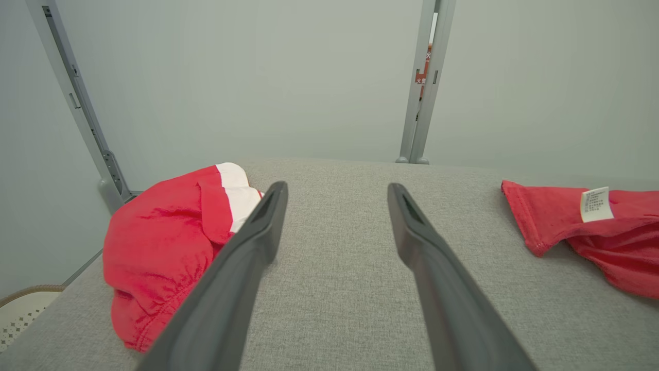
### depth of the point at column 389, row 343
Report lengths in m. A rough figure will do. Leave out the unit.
0.19

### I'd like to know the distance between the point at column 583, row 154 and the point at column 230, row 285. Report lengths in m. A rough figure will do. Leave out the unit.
1.08

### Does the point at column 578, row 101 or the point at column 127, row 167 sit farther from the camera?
point at column 127, row 167

